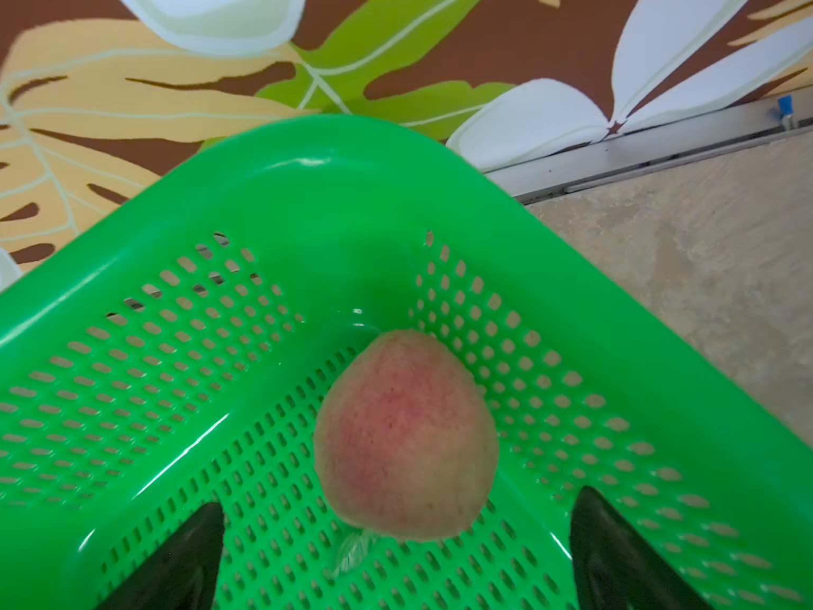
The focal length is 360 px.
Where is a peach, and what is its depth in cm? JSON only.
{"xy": [406, 442], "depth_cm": 10.8}
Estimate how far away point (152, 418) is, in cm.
16.2
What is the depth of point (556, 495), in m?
0.143
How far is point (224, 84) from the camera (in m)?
0.160
